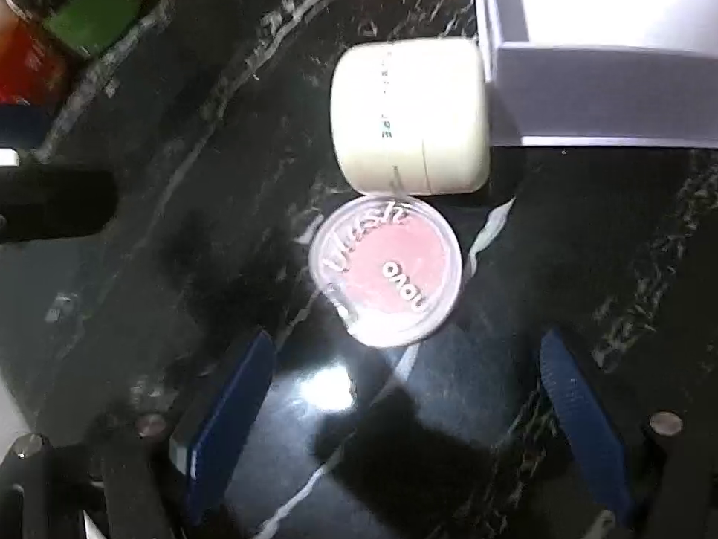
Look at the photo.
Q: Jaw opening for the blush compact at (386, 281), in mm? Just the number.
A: 45
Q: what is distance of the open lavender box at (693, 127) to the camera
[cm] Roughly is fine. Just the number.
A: 14
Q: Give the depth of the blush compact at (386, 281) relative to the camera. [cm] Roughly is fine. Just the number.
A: 14
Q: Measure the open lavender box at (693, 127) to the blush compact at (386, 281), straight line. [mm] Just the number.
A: 124
